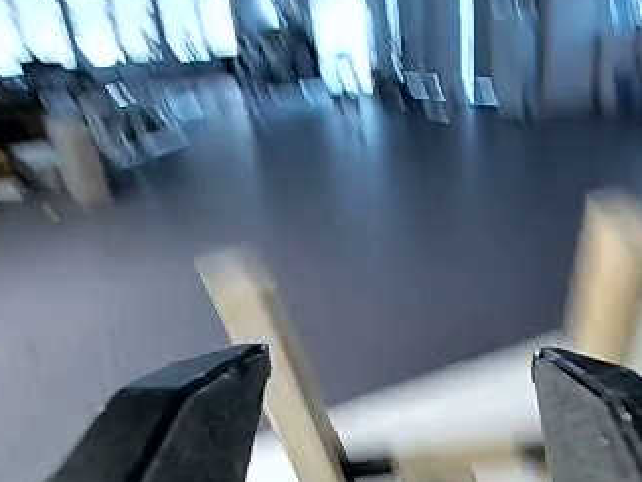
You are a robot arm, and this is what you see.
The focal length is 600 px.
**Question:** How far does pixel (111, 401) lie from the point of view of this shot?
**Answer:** 76 mm

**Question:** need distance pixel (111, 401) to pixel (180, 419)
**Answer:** 10 mm

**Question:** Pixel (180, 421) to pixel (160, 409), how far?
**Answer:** 3 mm

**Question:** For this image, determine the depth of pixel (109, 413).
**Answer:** 73 mm

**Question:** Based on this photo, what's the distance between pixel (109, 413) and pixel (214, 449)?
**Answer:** 14 mm

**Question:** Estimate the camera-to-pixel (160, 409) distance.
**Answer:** 72 mm

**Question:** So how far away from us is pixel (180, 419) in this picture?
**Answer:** 71 mm

